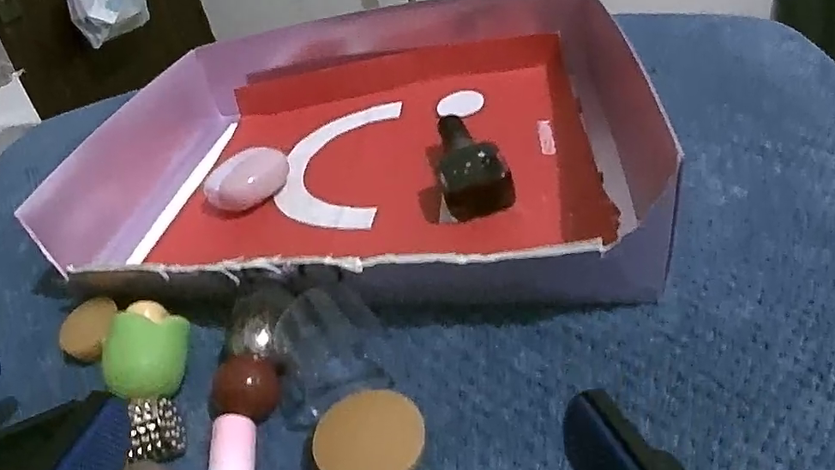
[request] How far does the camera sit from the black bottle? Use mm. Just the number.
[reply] 244
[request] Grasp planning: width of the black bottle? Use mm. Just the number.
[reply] 34
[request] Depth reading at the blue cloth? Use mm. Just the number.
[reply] 152
